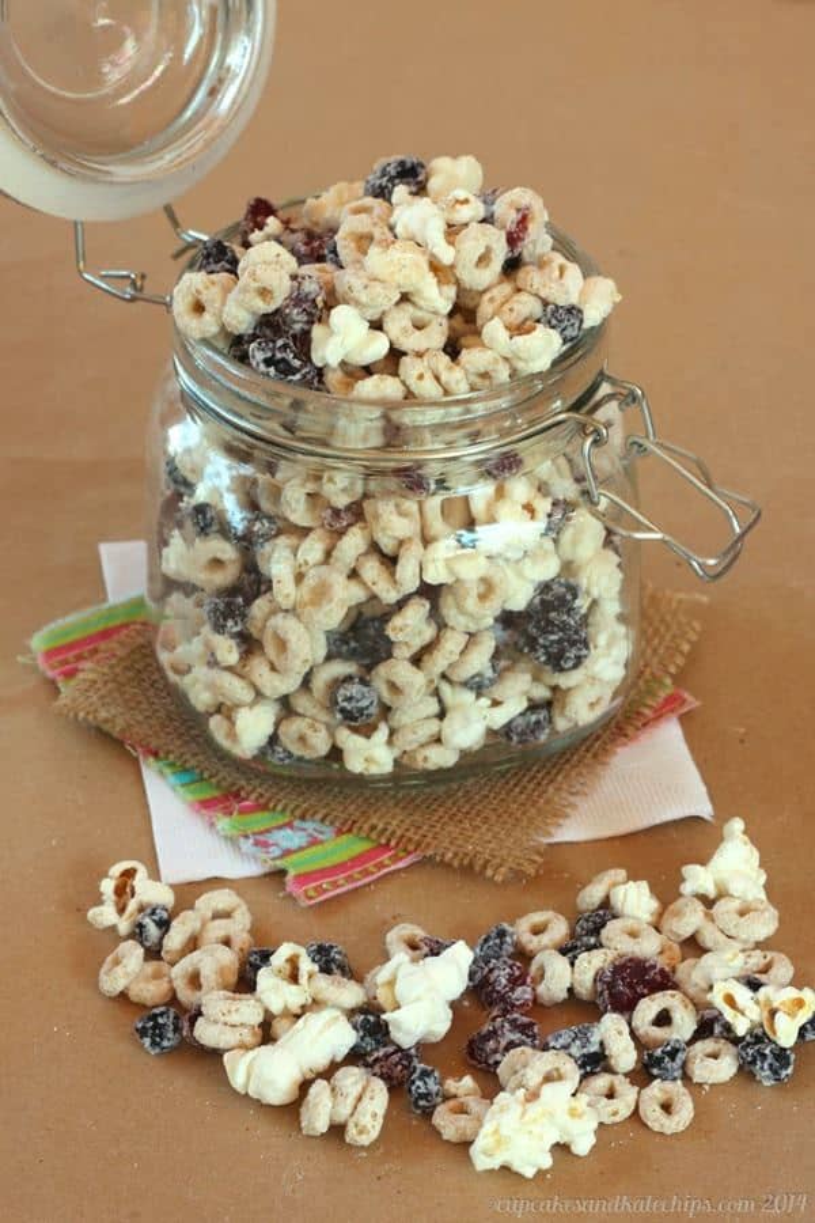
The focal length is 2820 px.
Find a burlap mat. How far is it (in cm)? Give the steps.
Location: (394, 818)
Endpoints: (57, 704), (601, 764)
Apparent size = sqrt((601 - 57)**2 + (764 - 704)**2) = 547 px
Real size ~ 12.5 cm
Depth = focal length * real size / apparent size = 2820 * 12.5 / 547 = 64.4 cm
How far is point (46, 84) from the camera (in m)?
0.63
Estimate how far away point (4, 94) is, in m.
0.61
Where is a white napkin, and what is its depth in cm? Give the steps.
Location: (605, 806)
Endpoints: (143, 768), (708, 801)
Apparent size = sqrt((708 - 143)**2 + (801 - 768)**2) = 566 px
Real size ~ 12.9 cm
Depth = focal length * real size / apparent size = 2820 * 12.9 / 566 = 64.3 cm
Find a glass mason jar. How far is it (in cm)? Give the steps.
Location: (398, 564)
Endpoints: (150, 572), (736, 552)
Apparent size = sqrt((736 - 150)**2 + (572 - 552)**2) = 586 px
Real size ~ 12.8 cm
Depth = focal length * real size / apparent size = 2820 * 12.8 / 586 = 61.6 cm
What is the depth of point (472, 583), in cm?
60.3
